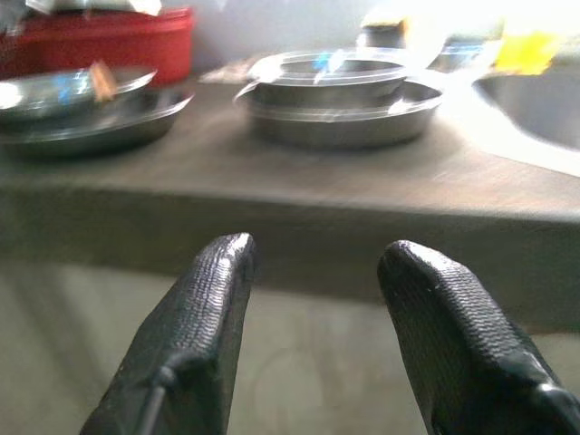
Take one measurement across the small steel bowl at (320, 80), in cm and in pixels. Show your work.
Real size: about 12.3 cm
Endpoints: (257, 85), (406, 74)
Size in the image = sqrt((406 - 257)^2 + (85 - 74)^2) = 149 px
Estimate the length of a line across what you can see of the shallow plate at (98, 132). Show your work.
Real size: about 3.2 cm
Endpoints: (94, 112), (103, 150)
Size in the image = sqrt((103 - 94)^2 + (150 - 112)^2) = 39 px
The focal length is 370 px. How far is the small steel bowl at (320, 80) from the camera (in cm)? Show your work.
Depth = focal length * real size / size in the image = 370 * 12.3 / 149 = 30.5 cm
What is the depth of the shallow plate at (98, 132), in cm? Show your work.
Depth = focal length * real size / size in the image = 370 * 3.2 / 39 = 30.4 cm
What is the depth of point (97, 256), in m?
0.293
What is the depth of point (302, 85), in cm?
28.0
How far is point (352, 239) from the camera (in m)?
0.219
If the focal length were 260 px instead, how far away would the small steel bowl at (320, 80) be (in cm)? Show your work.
Depth = focal length * real size / size in the image = 260 * 12.3 / 149 = 21.5 cm
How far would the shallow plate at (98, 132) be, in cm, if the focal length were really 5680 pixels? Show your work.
Depth = focal length * real size / size in the image = 5680 * 3.2 / 39 = 466.1 cm
